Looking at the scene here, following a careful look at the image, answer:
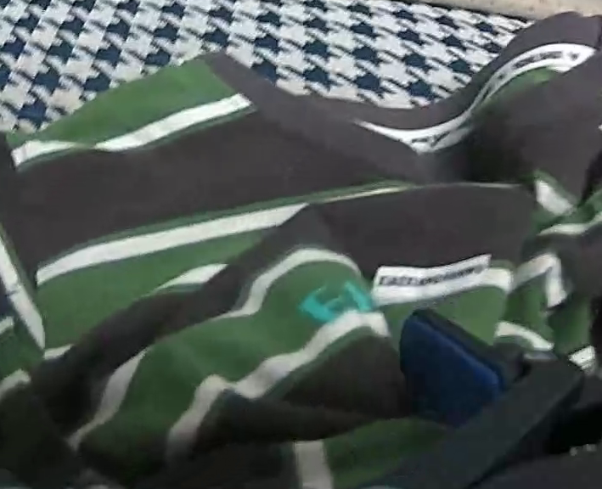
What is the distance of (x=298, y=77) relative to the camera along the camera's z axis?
0.282 meters

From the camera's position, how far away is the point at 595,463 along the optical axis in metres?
0.069

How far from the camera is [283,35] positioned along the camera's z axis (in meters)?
0.302

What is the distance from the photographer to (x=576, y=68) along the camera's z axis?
0.698ft

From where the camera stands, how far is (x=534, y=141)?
0.206 meters

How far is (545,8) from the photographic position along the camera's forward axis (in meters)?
0.345

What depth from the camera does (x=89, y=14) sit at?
295 mm

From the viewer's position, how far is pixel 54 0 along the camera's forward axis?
301 mm

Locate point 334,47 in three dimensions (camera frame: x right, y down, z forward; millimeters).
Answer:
(18, -95, 300)

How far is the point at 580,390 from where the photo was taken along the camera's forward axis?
9.2 cm
